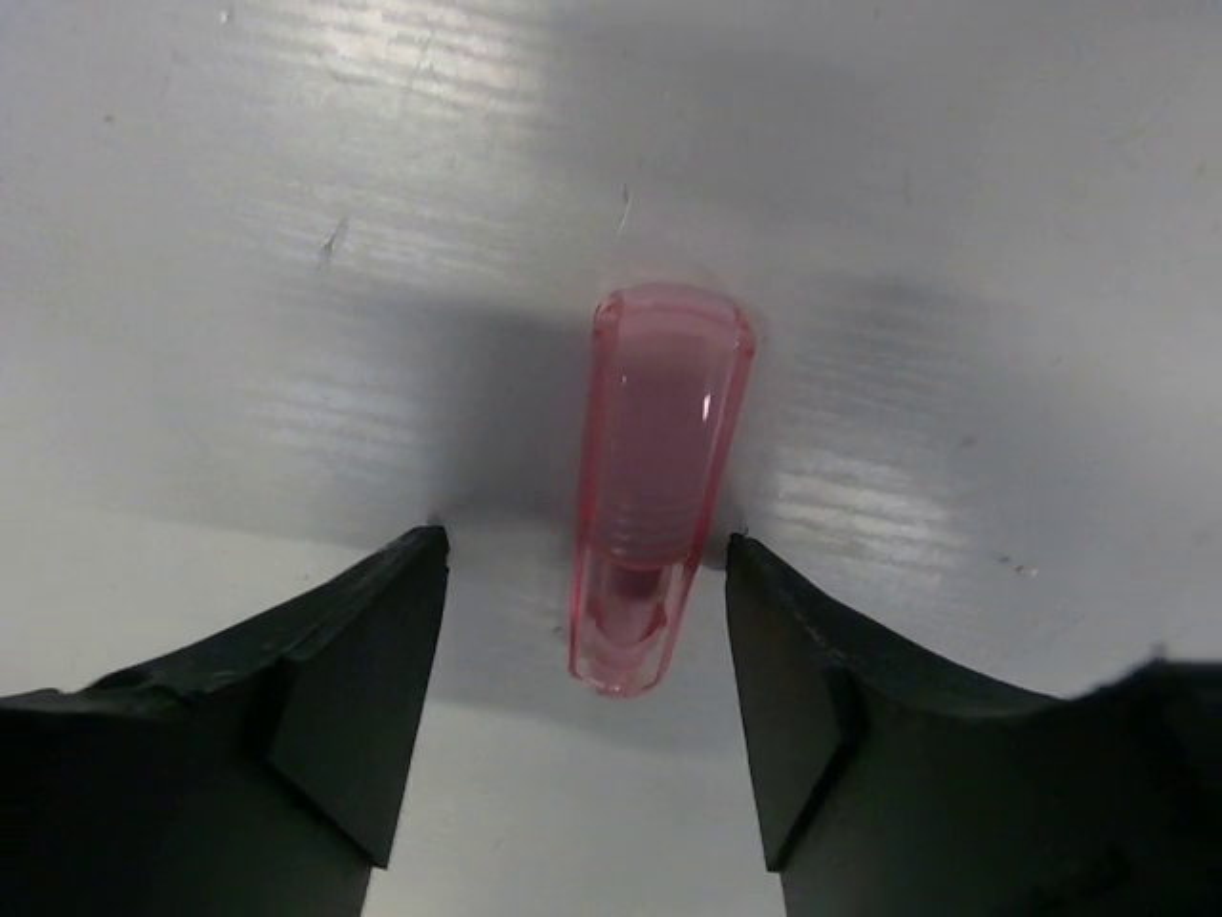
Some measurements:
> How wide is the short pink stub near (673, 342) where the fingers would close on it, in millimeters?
Around 25 mm.
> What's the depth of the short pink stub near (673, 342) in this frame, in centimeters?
Around 12.3 cm.
